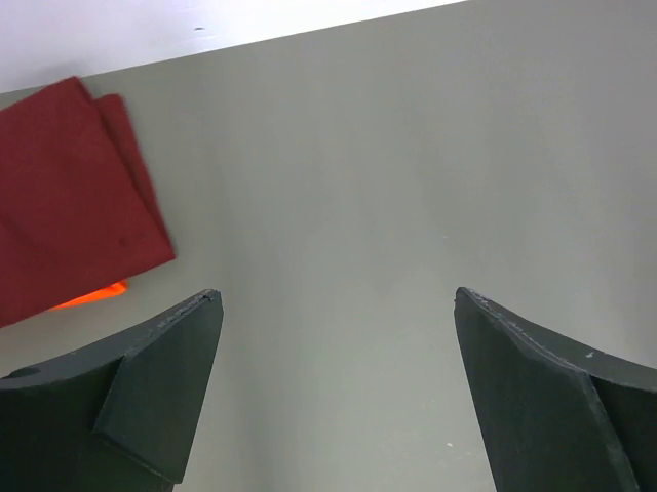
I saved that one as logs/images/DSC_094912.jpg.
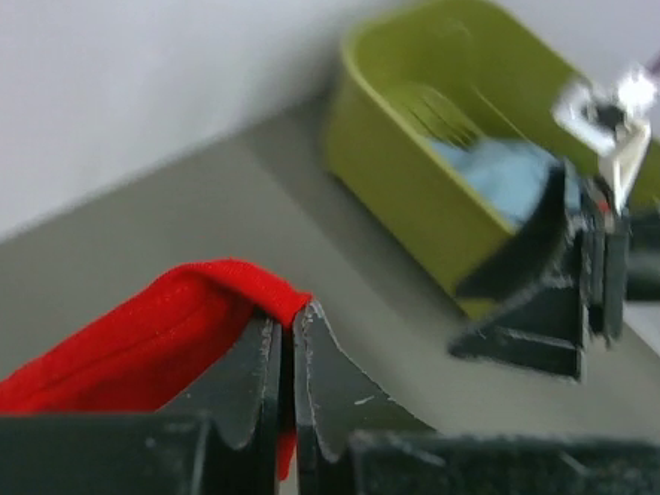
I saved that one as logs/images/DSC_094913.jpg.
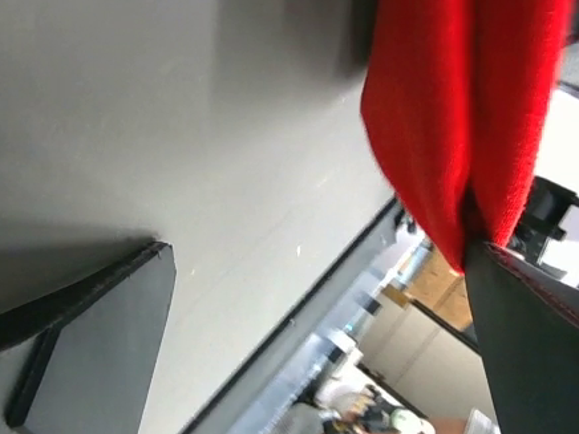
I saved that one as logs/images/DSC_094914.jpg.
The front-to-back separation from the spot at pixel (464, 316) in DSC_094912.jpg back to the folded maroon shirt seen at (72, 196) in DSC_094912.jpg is 25.4cm.
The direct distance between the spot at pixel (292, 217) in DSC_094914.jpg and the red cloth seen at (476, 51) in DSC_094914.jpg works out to 14.0cm.
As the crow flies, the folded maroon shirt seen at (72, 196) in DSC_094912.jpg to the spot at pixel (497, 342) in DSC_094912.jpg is 42.1cm.
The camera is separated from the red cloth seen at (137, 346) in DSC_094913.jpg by 14.7cm.
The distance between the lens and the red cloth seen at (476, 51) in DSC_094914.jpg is 12.6cm.
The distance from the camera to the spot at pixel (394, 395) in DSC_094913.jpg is 60.2cm.
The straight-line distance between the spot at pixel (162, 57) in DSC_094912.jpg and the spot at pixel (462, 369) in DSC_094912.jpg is 47.6cm.
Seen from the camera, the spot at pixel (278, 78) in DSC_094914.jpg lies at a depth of 14.4cm.
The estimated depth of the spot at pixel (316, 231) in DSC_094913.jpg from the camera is 67.5cm.
